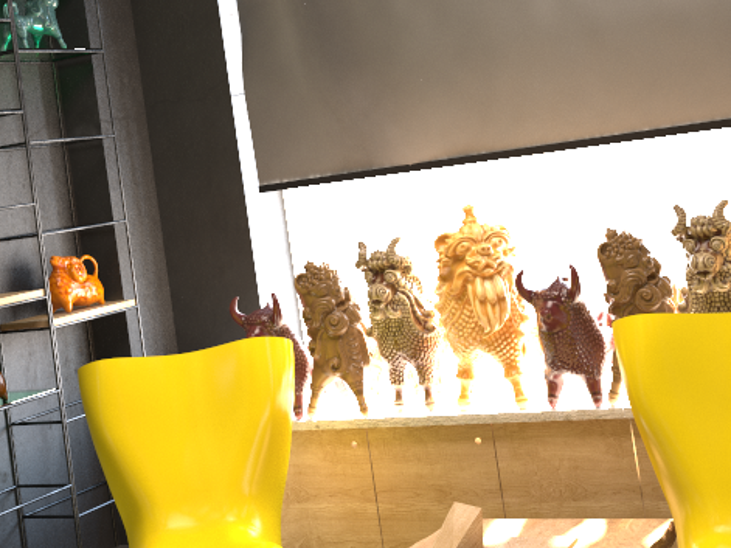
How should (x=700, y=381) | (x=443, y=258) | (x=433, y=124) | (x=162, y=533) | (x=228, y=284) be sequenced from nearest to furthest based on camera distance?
(x=700, y=381), (x=162, y=533), (x=443, y=258), (x=433, y=124), (x=228, y=284)

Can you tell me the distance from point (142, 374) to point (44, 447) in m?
1.32

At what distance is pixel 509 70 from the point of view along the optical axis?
192 inches

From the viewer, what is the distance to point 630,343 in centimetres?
344

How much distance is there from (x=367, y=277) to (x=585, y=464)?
90 centimetres

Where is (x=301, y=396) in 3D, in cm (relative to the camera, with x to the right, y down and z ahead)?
(-22, 41, 477)

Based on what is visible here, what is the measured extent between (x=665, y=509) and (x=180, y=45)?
105 inches

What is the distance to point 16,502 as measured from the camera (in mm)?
5165

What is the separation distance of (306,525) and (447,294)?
1.03 metres

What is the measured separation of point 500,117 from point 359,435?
1229 mm

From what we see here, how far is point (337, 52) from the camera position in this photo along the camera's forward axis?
5.18m

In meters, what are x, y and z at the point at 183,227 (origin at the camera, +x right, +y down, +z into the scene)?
(-0.75, -0.19, 5.67)

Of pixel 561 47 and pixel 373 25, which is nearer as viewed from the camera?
pixel 561 47

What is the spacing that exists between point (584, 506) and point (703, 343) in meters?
1.08

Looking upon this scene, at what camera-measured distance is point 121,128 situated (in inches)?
218

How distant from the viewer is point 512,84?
488 centimetres

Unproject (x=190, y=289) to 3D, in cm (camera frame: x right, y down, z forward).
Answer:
(-72, 6, 569)

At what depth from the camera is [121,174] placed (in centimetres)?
552

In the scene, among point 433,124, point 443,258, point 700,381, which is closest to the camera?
point 700,381

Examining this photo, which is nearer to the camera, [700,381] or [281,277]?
[700,381]

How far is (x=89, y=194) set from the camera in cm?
551

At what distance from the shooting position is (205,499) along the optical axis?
13.4 feet

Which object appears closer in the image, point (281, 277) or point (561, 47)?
point (561, 47)
